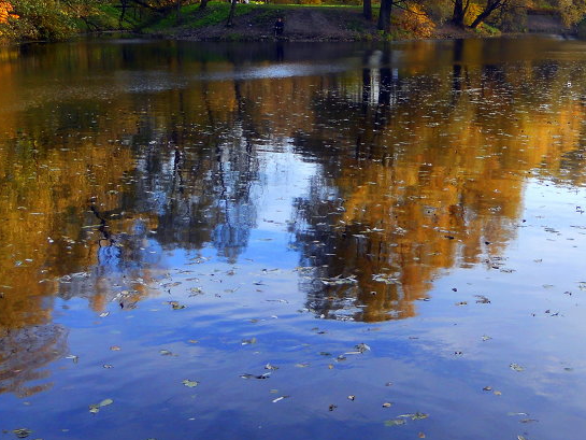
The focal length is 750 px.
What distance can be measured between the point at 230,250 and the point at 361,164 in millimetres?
5130

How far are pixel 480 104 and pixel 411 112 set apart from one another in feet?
9.06

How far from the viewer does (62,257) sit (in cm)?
946

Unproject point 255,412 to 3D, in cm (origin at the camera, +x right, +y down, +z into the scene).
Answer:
(-26, 145, 598)

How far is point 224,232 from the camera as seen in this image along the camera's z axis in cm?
1037

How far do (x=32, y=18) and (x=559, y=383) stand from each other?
46227mm

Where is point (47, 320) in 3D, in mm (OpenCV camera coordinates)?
(-2297, 925, 7722)

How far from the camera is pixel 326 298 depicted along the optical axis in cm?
801

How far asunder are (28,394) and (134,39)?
51727mm

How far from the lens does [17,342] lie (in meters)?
7.26

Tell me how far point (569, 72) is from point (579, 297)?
26.9 meters

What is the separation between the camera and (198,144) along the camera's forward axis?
16.3m

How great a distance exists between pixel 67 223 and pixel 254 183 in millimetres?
3292

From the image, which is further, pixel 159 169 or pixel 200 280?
pixel 159 169

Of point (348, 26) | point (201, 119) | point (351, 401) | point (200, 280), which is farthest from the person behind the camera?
point (348, 26)

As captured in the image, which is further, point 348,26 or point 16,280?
point 348,26

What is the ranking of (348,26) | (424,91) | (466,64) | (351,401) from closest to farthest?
(351,401) → (424,91) → (466,64) → (348,26)

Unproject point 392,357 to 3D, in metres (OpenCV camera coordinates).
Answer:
(0.89, 1.21, 6.71)

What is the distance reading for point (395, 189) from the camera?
40.0 feet

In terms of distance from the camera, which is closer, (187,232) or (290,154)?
(187,232)

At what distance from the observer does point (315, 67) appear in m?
34.3

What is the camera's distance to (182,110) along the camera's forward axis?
69.6ft

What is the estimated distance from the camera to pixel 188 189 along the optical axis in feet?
41.4
